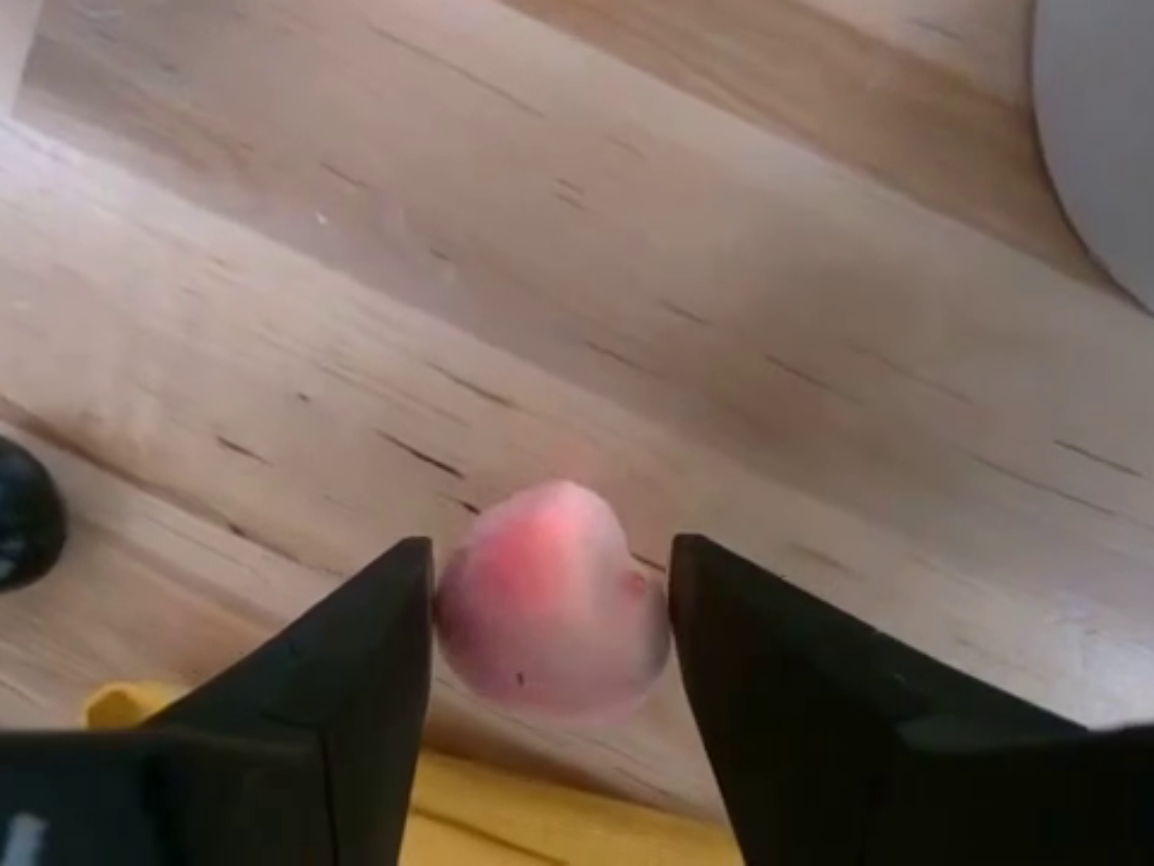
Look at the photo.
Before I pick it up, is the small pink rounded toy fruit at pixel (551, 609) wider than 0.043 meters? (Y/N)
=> N.
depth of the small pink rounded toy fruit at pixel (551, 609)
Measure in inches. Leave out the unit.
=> 3.8
